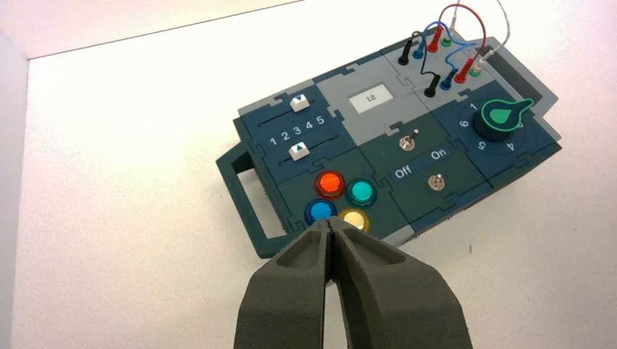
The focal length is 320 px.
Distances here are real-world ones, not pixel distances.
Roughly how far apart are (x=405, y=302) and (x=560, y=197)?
1.548 ft

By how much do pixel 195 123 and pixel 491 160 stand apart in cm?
40.2

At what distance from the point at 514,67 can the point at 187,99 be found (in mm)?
466

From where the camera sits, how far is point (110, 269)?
1.310ft

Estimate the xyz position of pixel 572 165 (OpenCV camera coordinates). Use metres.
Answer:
(0.371, -0.014, 0.438)

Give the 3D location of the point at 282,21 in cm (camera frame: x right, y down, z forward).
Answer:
(-4.5, -27.3, 55.6)

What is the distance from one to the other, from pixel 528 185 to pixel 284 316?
472 mm

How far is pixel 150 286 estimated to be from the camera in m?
0.390

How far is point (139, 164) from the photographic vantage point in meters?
0.455

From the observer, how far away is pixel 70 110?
496mm

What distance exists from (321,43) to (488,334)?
48.1 cm

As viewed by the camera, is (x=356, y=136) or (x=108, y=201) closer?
(x=356, y=136)

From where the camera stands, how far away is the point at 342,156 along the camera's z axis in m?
0.352

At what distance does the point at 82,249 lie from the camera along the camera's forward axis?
410 mm

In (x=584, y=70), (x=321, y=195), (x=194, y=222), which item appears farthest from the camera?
(x=584, y=70)

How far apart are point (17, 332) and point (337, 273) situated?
46.5 cm

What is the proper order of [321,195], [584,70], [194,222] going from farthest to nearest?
[584,70] > [194,222] > [321,195]

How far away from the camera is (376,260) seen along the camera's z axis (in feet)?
0.303

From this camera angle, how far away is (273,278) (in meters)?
0.082

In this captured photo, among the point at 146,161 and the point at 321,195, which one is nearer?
the point at 321,195

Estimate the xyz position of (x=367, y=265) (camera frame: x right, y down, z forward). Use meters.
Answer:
(0.016, 0.025, 0.088)

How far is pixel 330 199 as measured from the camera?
33.2cm
